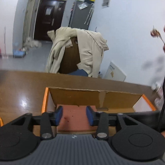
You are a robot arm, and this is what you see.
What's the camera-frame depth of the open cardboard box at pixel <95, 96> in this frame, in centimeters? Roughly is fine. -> 25 cm
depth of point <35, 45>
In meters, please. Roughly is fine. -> 2.98 m
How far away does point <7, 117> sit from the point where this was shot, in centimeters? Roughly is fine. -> 17 cm
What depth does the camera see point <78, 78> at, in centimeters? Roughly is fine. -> 41 cm
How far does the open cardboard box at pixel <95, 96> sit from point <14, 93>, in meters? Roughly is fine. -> 0.24 m
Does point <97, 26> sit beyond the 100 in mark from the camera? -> no
